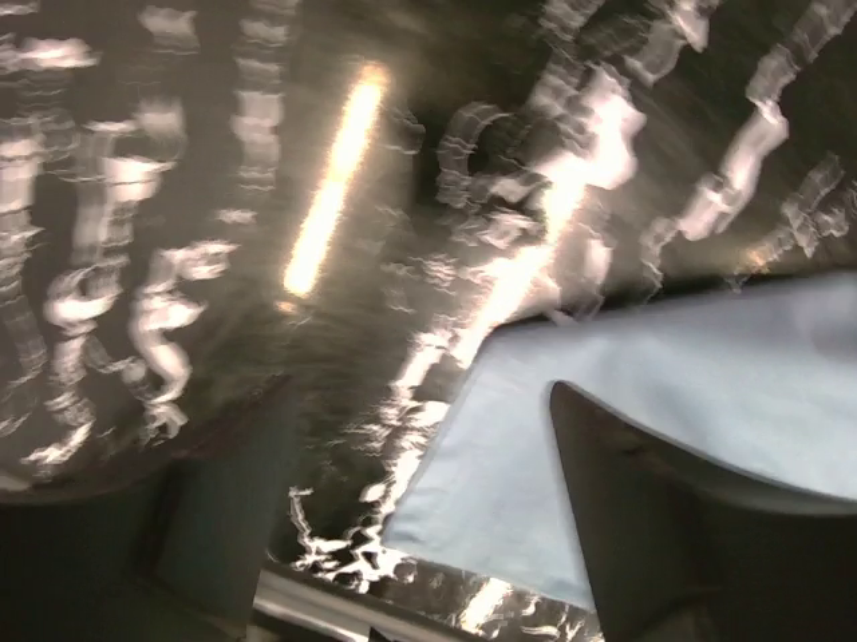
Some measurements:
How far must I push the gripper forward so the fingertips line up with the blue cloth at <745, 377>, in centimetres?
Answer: Moving straight along its axis, the tool tip reaches the level of the blue cloth at <745, 377> after 5.5 centimetres.
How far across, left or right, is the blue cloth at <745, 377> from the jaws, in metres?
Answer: The arm's lateral step to align the jaws with the blue cloth at <745, 377> is 0.146 metres right.
